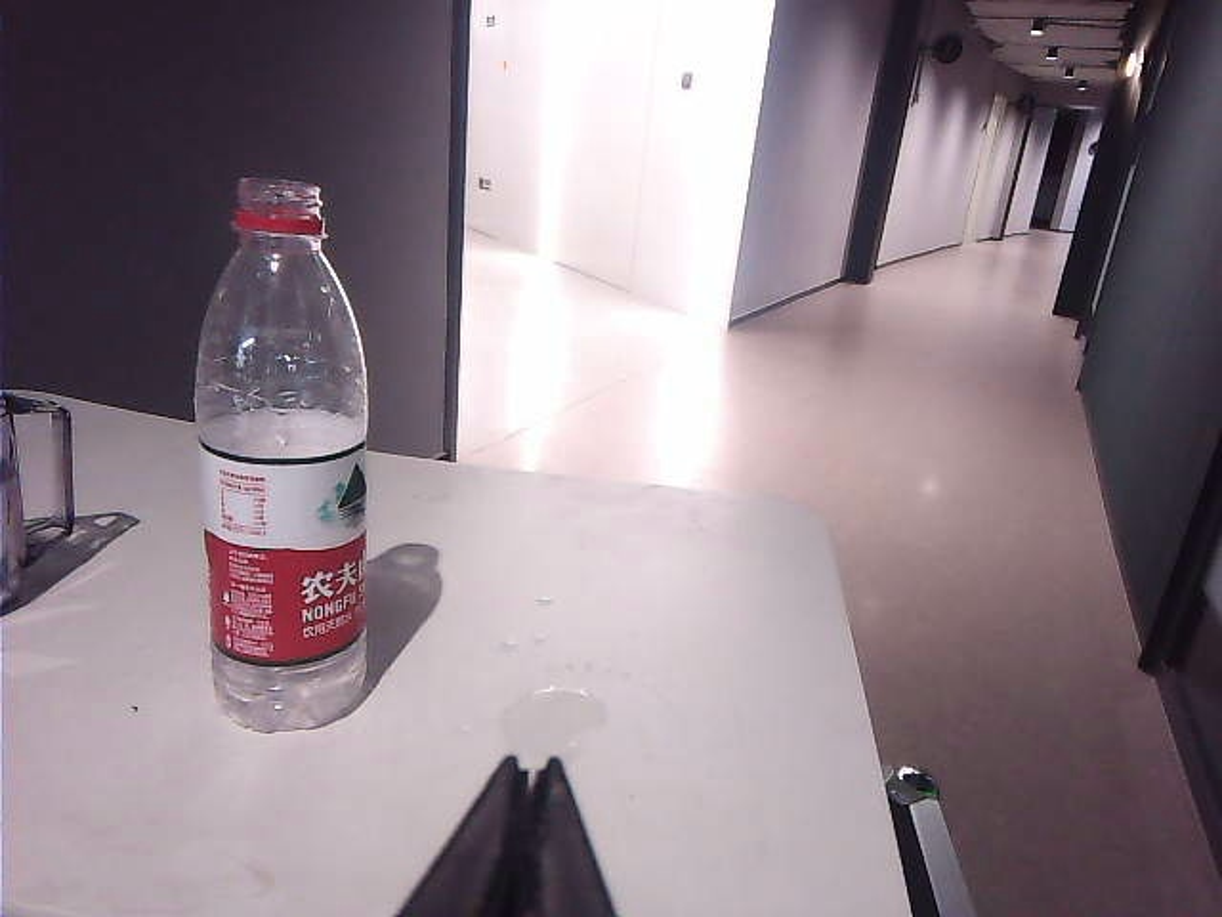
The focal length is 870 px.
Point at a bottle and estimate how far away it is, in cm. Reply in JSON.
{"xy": [281, 405], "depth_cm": 33.0}
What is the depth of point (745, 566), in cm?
58.6
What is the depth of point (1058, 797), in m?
1.61
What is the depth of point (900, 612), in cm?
221.4
